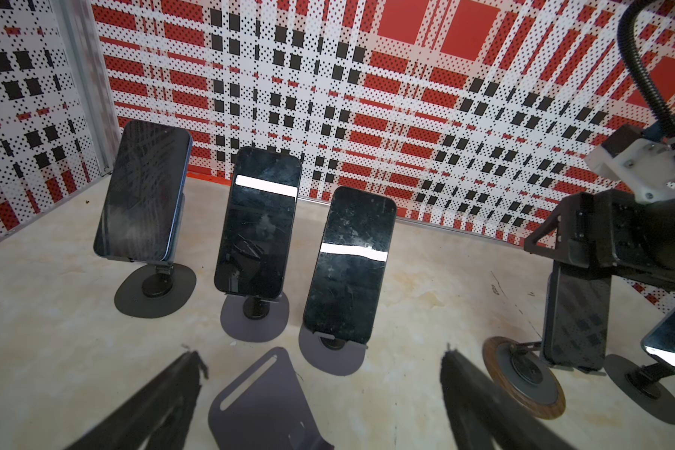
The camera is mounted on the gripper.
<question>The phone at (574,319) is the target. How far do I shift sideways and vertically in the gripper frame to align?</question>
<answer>The gripper should go 11.1 inches to the right and 5.0 inches down.</answer>
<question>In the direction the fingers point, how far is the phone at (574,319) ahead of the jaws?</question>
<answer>5.5 inches ahead.</answer>
